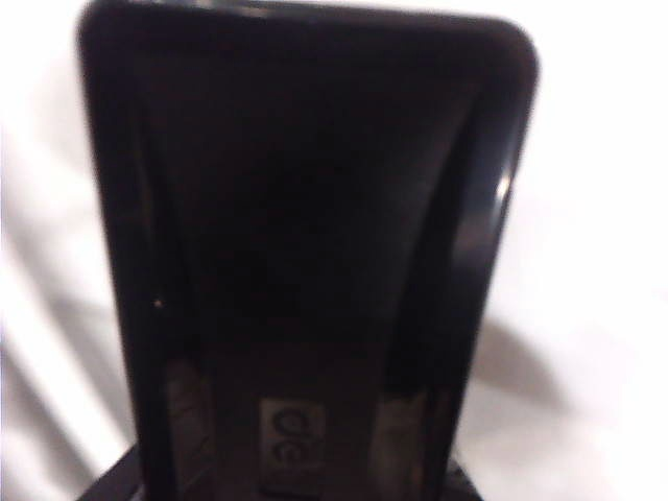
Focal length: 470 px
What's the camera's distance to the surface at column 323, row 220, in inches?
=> The surface at column 323, row 220 sits about 3.3 inches away.
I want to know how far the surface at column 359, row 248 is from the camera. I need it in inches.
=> It's 3.4 inches away.
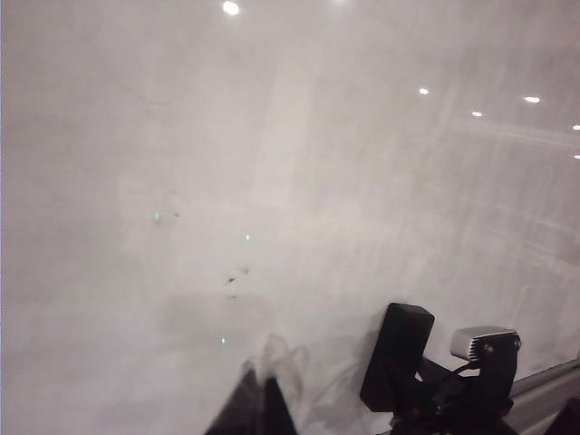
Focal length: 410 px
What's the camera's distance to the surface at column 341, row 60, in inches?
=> The surface at column 341, row 60 sits about 12.4 inches away.
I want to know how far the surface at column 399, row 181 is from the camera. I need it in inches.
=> It's 15.7 inches away.
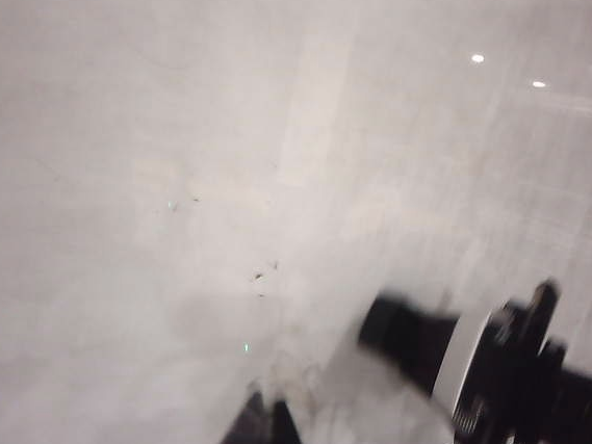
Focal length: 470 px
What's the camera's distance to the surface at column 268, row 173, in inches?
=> The surface at column 268, row 173 sits about 11.8 inches away.
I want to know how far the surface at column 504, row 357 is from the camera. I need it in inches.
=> It's 11.9 inches away.
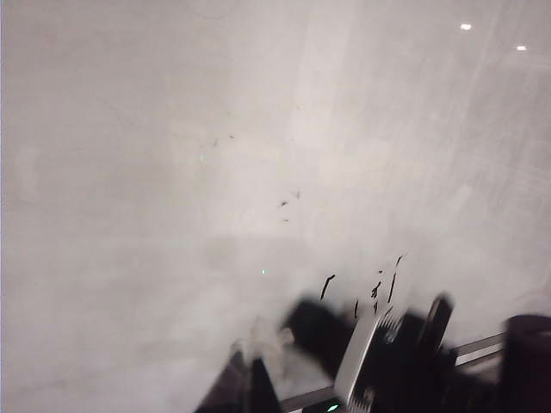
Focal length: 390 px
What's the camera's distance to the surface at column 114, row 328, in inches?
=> The surface at column 114, row 328 sits about 11.0 inches away.
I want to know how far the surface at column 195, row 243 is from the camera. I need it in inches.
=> It's 11.2 inches away.
